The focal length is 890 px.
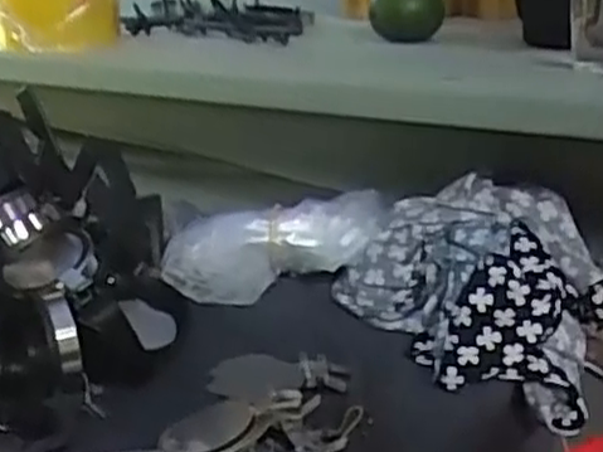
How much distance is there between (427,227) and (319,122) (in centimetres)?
12.7

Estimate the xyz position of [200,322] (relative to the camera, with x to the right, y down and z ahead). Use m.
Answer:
(-0.079, 0.076, 0.701)

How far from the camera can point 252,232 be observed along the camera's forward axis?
761mm

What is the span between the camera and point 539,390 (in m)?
0.623

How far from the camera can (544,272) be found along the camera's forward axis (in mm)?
618

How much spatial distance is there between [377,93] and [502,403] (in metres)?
0.251

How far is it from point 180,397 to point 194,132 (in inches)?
13.64

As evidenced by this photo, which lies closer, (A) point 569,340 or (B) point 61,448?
(B) point 61,448

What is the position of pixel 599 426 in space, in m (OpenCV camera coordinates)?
(0.383, 0.258, 1.119)

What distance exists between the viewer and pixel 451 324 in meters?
0.626

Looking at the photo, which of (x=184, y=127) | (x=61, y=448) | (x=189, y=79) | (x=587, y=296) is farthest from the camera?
(x=184, y=127)

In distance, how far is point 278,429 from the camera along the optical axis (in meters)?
0.557

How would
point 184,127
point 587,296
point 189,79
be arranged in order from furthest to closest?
1. point 184,127
2. point 189,79
3. point 587,296

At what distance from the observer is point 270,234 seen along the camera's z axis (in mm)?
756

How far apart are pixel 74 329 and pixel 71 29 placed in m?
0.472

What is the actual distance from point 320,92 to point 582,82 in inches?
8.00

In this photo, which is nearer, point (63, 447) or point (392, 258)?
point (63, 447)

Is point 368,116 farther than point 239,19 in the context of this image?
No

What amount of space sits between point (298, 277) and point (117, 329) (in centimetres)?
21.1

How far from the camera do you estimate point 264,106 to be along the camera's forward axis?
0.742 meters

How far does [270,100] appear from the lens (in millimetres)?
729

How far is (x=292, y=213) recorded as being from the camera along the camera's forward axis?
0.765 m

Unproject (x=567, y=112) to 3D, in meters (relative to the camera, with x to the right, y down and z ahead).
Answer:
(0.181, -0.077, 0.592)
